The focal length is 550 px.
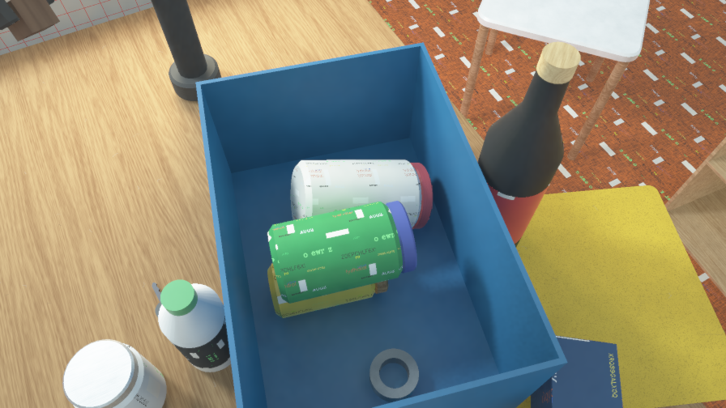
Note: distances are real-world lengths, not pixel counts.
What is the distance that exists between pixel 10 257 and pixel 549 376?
24.88 inches

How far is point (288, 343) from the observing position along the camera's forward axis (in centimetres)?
61.3

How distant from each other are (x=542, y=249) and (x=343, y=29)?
0.48 meters

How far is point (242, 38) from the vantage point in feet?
2.89

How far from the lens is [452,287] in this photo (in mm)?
649

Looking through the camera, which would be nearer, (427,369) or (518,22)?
(427,369)

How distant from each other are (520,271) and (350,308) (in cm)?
22.7

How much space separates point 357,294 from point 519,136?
24.3 cm

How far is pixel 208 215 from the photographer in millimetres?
705

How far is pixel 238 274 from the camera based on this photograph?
0.57 m

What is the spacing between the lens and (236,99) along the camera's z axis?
62.6 cm

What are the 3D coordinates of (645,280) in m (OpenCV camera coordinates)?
(0.340, 0.092, 0.659)

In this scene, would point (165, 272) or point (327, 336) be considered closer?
point (327, 336)

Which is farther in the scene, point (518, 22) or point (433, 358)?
point (518, 22)

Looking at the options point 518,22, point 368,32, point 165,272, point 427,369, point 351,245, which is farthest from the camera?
point 518,22

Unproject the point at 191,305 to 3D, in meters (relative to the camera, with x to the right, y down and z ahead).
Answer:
(-0.154, 0.092, 0.492)

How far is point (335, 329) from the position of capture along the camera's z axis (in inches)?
24.46

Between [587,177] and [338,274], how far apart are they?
146.5cm

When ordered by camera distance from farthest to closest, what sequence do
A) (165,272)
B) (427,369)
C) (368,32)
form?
1. (368,32)
2. (165,272)
3. (427,369)

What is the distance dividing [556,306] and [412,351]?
18.0 centimetres

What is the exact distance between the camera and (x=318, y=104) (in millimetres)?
665

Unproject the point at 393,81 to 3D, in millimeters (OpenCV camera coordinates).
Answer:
(37, -149, 665)

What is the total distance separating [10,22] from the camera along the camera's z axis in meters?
0.34
